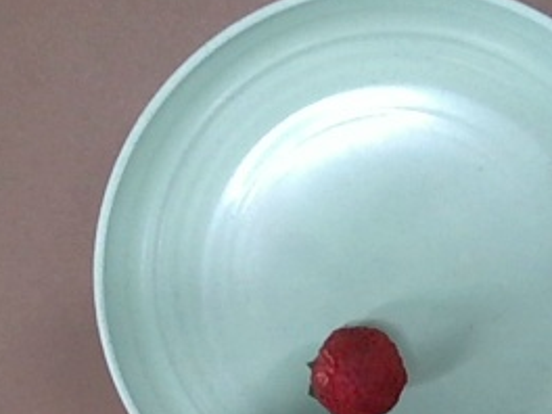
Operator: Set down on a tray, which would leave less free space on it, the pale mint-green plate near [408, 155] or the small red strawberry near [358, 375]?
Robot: the pale mint-green plate
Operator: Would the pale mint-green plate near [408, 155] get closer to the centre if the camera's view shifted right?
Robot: yes
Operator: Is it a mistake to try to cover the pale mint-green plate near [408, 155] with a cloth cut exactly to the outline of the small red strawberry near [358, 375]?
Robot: yes
